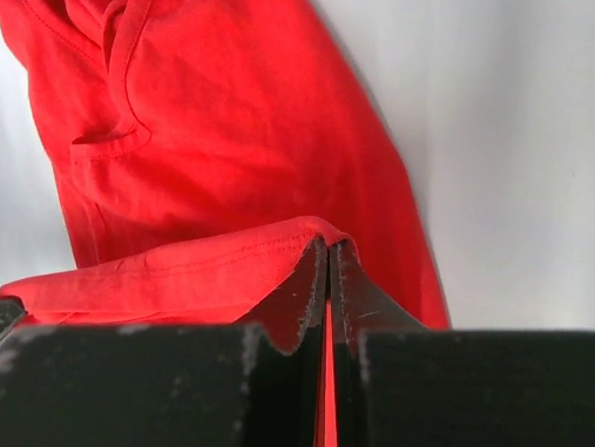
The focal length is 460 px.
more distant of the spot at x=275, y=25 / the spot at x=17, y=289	The spot at x=17, y=289
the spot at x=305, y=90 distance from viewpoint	0.235 m
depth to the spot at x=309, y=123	0.239 m
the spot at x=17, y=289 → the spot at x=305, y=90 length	0.243 m
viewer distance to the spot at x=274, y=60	0.236 m
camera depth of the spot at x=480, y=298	0.218 m
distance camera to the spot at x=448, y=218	0.217 m
